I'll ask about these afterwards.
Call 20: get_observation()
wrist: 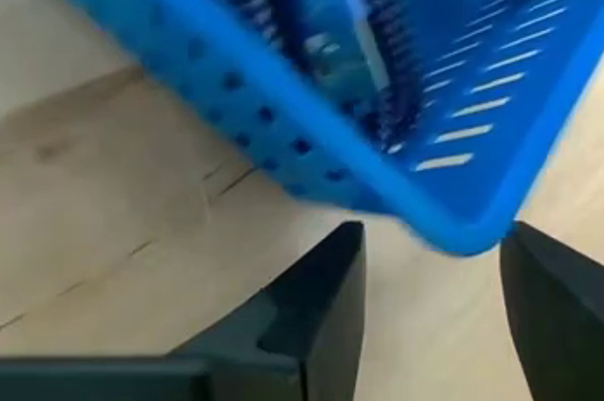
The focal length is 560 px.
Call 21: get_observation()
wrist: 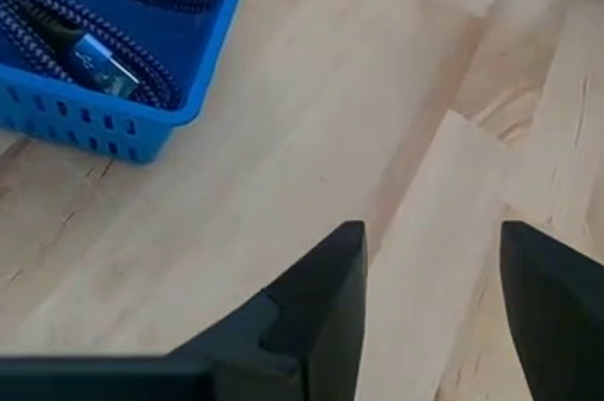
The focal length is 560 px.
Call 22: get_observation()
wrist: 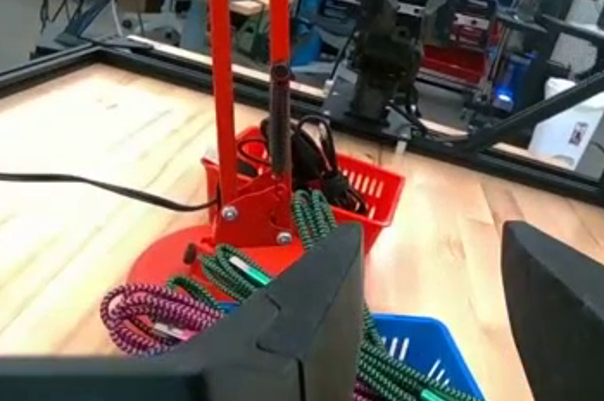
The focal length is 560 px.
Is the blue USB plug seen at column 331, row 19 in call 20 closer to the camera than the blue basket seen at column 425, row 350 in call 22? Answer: Yes
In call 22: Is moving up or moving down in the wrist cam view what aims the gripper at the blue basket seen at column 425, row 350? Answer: down
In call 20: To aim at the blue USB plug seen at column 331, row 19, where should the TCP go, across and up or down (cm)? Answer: 2 left, 4 up
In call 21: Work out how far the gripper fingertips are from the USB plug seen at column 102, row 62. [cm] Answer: 14
